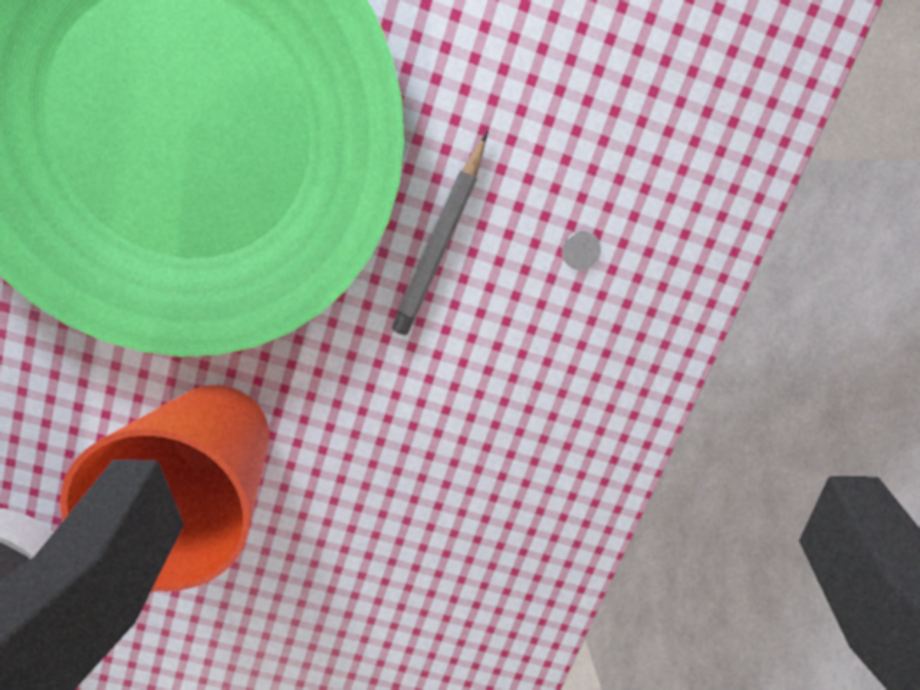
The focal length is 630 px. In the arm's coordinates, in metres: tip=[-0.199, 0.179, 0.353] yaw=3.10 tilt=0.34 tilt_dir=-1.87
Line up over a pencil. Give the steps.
Pencil: pixel (439, 240)
Going straight down, the gripper lands at: (444, 251)
Offset right in the picture: about -0.003 m
Offset up in the picture: about 0.006 m
Picture right, in the arm's axes = (cos(yaw), sin(yaw)) = (cos(3.10), sin(3.10)) = (-0.999, 0.042)
Picture up, in the arm's axes = (-sin(yaw), cos(yaw)) = (-0.042, -0.999)
Move = offset right * picture right + offset up * picture up = -0.003 * (-0.999, 0.042) + 0.006 * (-0.042, -0.999) = (0.003, -0.006) m
Goal = tip + move = (-0.199, 0.179) + (0.003, -0.006) = (-0.196, 0.173) m
Length of the move = sqrt(0.003^2 + (-0.006)^2) = 0.007 m
Lined up before the move (within 0.02 m)? 0.007 < 0.02, so yes
